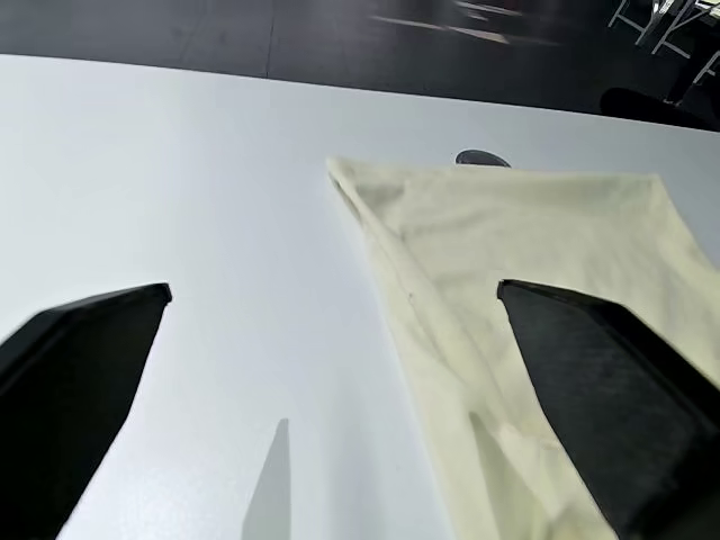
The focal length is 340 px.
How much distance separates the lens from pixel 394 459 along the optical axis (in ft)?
0.545

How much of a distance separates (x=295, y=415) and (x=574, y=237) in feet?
0.923

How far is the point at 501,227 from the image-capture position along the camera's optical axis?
11.67 inches

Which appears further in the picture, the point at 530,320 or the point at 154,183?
the point at 154,183

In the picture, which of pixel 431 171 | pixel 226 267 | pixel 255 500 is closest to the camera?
pixel 255 500

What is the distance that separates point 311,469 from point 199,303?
0.376 feet

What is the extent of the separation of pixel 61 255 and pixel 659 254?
0.466 metres

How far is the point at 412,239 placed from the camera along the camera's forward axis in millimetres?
270

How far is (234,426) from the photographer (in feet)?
0.542

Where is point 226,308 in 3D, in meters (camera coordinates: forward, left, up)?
(0.205, 0.081, -0.014)

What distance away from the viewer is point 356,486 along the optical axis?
0.515 feet

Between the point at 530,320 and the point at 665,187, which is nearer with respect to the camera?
the point at 530,320

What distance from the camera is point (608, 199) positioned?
35.3 centimetres

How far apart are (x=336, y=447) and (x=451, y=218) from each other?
0.681 feet

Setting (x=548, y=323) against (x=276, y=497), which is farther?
(x=276, y=497)

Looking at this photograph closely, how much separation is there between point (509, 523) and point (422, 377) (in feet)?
0.251

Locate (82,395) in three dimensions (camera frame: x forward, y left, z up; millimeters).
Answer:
(64, 53, -21)

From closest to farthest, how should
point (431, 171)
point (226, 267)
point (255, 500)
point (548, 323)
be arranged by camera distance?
point (548, 323), point (255, 500), point (226, 267), point (431, 171)

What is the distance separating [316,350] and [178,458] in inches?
3.22

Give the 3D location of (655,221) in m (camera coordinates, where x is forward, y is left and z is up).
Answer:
(0.343, -0.297, 0.065)

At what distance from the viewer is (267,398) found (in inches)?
6.92

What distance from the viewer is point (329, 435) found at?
0.554ft

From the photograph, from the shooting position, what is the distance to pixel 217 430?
163 mm
